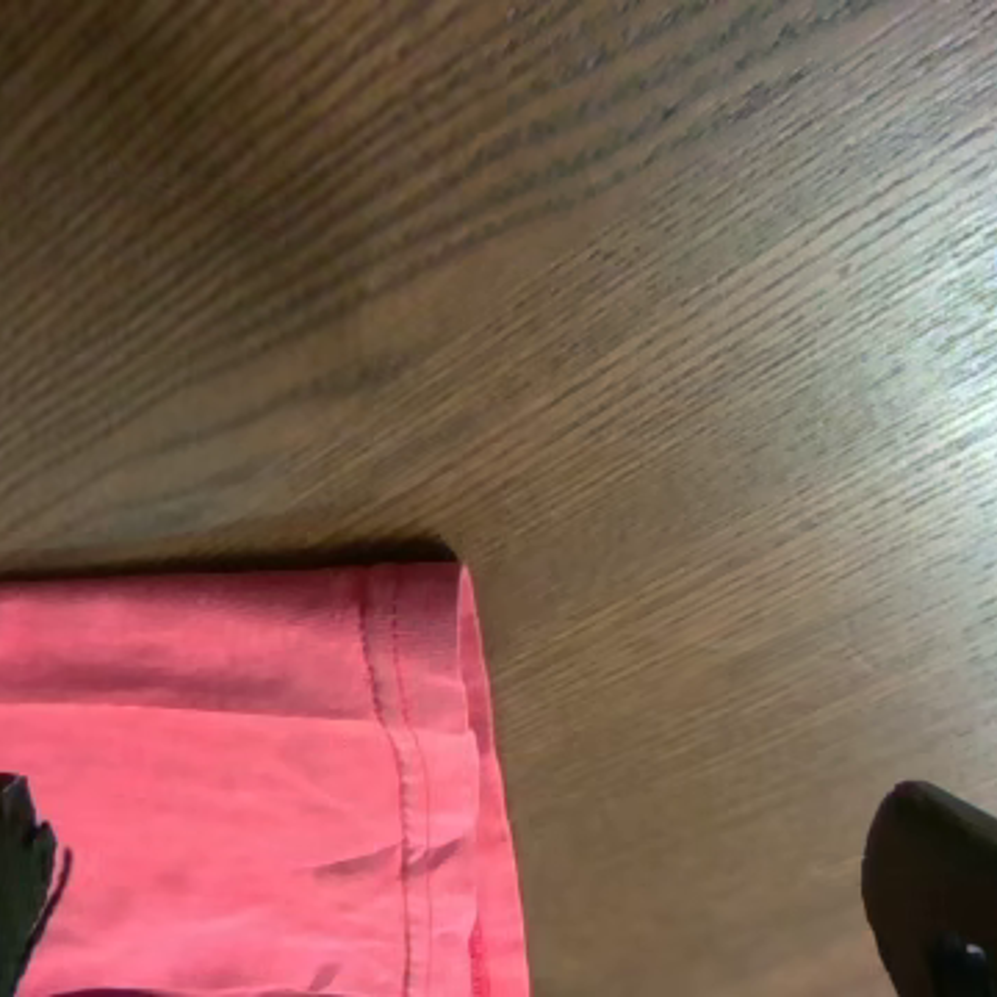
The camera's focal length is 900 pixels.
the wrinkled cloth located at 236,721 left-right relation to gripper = left
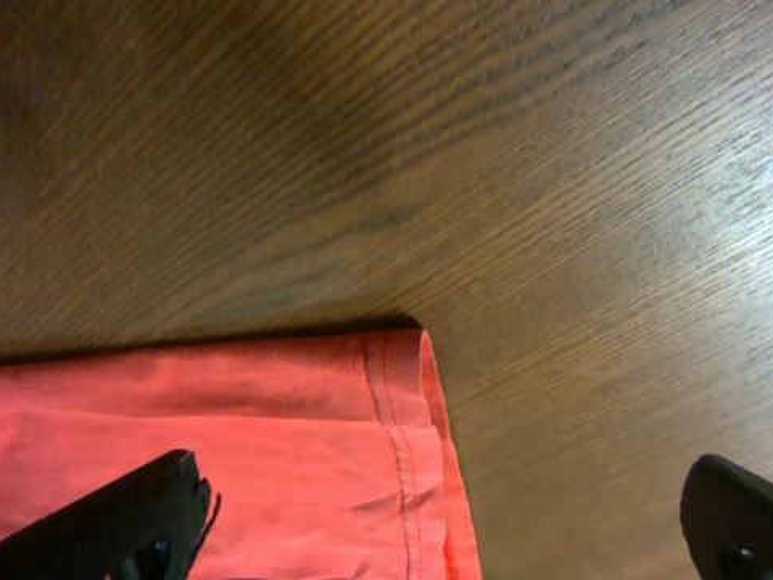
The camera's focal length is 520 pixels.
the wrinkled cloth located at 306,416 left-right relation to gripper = left
